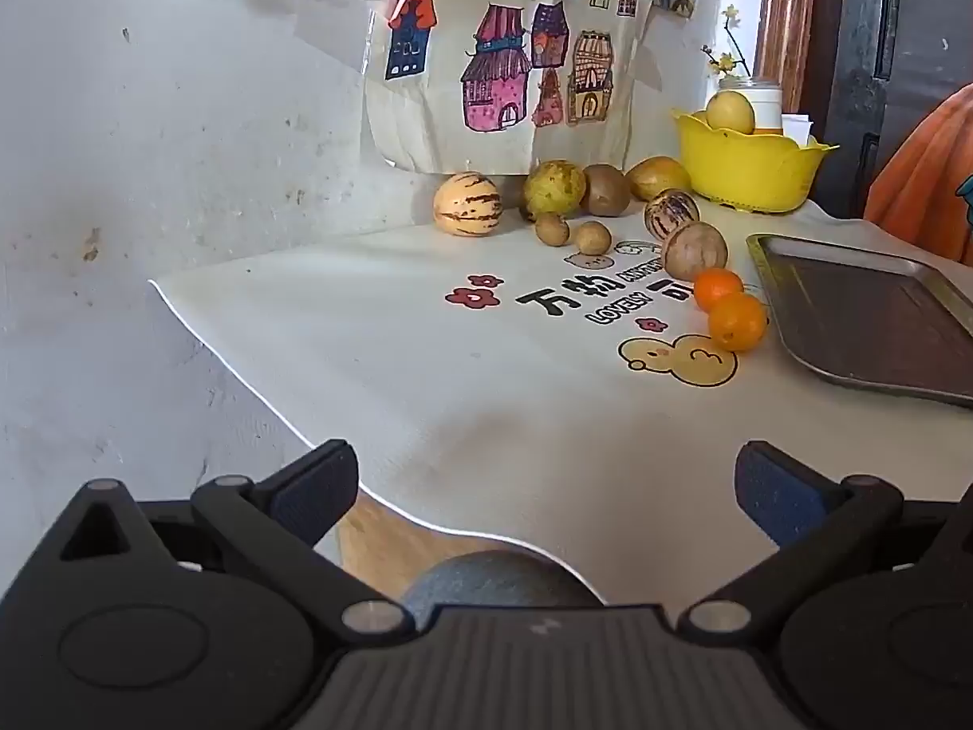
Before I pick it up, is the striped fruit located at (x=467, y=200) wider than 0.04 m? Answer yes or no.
Yes.
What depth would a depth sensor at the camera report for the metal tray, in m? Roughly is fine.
0.40 m.
